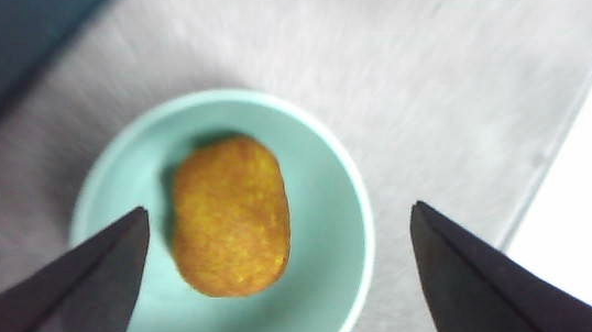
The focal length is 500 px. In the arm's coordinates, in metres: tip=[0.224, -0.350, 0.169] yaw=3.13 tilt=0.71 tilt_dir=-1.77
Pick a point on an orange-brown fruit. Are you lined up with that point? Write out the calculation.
Orange-brown fruit: at (231, 214)
Spot straight below the gripper: (249, 242)
Offset right in the image: about -0.008 m
Offset up in the image: about 0.011 m
Image right, in the arm's axes = (cos(yaw), sin(yaw)) = (cos(3.13), sin(3.13)) = (-1.000, 0.012)
Image up, in the arm's axes = (-sin(yaw), cos(yaw)) = (-0.012, -1.000)
Move = offset right * image right + offset up * image up = -0.008 * (-1.000, 0.012) + 0.011 * (-0.012, -1.000) = (0.008, -0.011) m
New position = tip + move = (0.224, -0.350) + (0.008, -0.011) = (0.232, -0.361) m
Distance to move = sqrt(0.008^2 + (-0.011)^2) = 0.014 m
Lined up (within 0.02 m)? 0.014 < 0.02, so yes
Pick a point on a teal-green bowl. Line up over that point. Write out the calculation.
Teal-green bowl: at (335, 198)
Spot straight below the gripper: (249, 242)
Offset right in the image: about 0.042 m
Offset up in the image: about 0.020 m
Image right, in the arm's axes = (cos(yaw), sin(yaw)) = (cos(3.13), sin(3.13)) = (-1.000, 0.012)
Image up, in the arm's axes = (-sin(yaw), cos(yaw)) = (-0.012, -1.000)
Move = offset right * image right + offset up * image up = 0.042 * (-1.000, 0.012) + 0.020 * (-0.012, -1.000) = (-0.042, -0.019) m
New position = tip + move = (0.224, -0.350) + (-0.042, -0.019) = (0.182, -0.369) m
Distance to move = sqrt((-0.042)^2 + (-0.019)^2) = 0.046 m
Lined up before moving (within 0.02 m)? 0.046 >= 0.02, so no
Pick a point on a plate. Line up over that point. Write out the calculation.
Plate: at (135, 177)
Spot straight below the gripper: (249, 242)
Offset right in the image: about -0.053 m
Offset up in the image: about 0.033 m
Image right, in the arm's axes = (cos(yaw), sin(yaw)) = (cos(3.13), sin(3.13)) = (-1.000, 0.012)
Image up, in the arm's axes = (-sin(yaw), cos(yaw)) = (-0.012, -1.000)
Move = offset right * image right + offset up * image up = -0.053 * (-1.000, 0.012) + 0.033 * (-0.012, -1.000) = (0.053, -0.034) m
New position = tip + move = (0.224, -0.350) + (0.053, -0.034) = (0.277, -0.384) m
Distance to move = sqrt(0.053^2 + (-0.034)^2) = 0.063 m
Lined up before moving (within 0.02 m)? 0.063 >= 0.02, so no
